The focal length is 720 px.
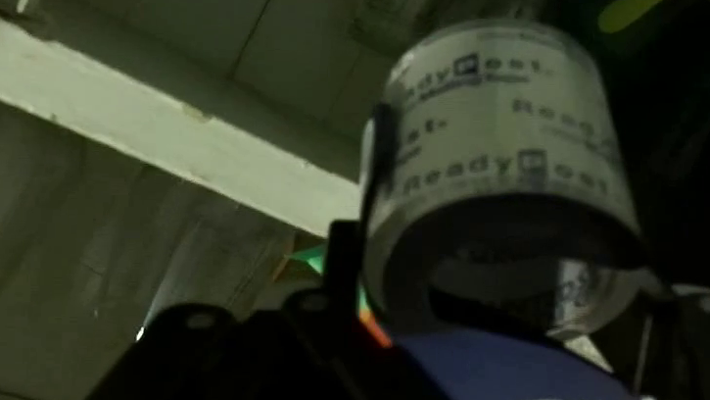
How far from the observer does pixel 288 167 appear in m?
0.23

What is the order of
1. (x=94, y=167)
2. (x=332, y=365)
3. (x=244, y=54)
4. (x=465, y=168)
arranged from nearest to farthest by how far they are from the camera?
1. (x=332, y=365)
2. (x=465, y=168)
3. (x=94, y=167)
4. (x=244, y=54)

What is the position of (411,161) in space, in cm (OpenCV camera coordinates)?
(1.1, -0.7, 13.8)

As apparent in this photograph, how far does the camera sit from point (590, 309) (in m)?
0.14

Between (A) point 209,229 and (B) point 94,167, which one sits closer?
(A) point 209,229

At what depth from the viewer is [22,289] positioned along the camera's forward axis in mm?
512

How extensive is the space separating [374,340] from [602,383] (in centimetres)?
6.0

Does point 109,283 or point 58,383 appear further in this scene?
point 58,383

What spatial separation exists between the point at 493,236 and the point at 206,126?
11.2cm

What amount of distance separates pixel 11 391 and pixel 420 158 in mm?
515

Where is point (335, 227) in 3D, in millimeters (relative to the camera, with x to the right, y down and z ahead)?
(-4, 6, 157)

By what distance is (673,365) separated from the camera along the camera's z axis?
109 millimetres

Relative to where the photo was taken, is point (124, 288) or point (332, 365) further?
point (124, 288)

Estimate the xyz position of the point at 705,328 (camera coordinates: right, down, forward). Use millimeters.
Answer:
(55, 20, 116)

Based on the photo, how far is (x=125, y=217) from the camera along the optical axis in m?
0.35

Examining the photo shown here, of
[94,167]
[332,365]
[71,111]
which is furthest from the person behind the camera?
[94,167]

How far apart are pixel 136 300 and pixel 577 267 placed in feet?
0.86

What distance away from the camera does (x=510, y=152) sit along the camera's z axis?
130 mm

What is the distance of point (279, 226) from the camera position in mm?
376

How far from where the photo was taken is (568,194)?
0.408 ft

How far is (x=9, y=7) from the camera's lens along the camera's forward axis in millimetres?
196

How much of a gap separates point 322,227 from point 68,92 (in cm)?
9.4

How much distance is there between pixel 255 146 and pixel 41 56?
6.6 centimetres
